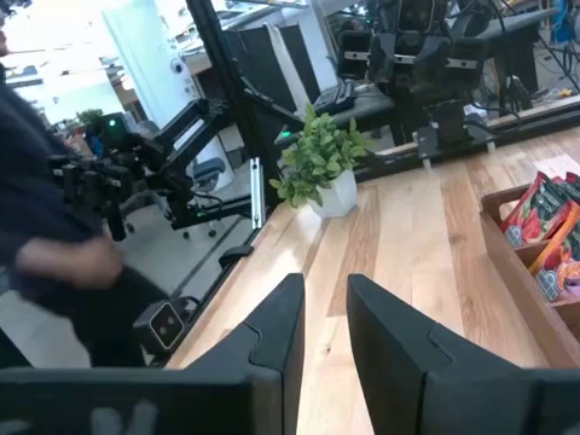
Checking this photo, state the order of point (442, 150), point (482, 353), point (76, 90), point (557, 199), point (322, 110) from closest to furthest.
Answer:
1. point (482, 353)
2. point (557, 199)
3. point (442, 150)
4. point (322, 110)
5. point (76, 90)

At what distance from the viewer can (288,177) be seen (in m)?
0.637

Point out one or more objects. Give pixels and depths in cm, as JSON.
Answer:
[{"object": "tea", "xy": [576, 253], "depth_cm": 28.3}]

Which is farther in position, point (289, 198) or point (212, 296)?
point (289, 198)

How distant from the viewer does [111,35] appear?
13.332ft

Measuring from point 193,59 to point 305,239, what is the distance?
4418 millimetres

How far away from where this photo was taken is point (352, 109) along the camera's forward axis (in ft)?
3.836

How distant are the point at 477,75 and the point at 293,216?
1.220 feet

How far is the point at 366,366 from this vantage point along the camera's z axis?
8.7cm

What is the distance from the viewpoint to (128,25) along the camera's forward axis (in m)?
4.093

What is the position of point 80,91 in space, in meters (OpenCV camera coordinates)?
(-2.181, -1.313, 4.064)

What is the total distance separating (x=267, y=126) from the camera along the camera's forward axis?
792 mm

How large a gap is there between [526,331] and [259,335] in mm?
313

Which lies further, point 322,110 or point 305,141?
point 322,110

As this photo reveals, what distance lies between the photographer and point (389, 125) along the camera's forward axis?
43.29 inches

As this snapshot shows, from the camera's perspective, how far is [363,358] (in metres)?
0.090

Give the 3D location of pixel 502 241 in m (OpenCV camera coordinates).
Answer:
(0.185, 0.021, 0.342)

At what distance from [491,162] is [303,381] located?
478mm
